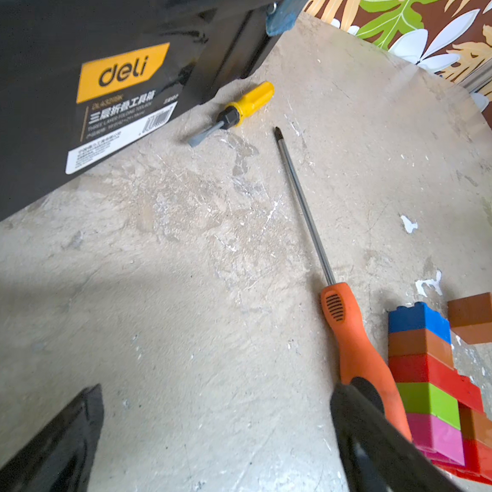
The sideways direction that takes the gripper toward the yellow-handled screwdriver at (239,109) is right.
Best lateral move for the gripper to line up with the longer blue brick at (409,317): right.
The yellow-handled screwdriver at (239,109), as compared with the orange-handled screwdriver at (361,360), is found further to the left in the image.
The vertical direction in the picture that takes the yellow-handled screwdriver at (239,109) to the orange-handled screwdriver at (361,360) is down.
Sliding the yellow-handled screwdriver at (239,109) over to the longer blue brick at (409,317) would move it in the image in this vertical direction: down.
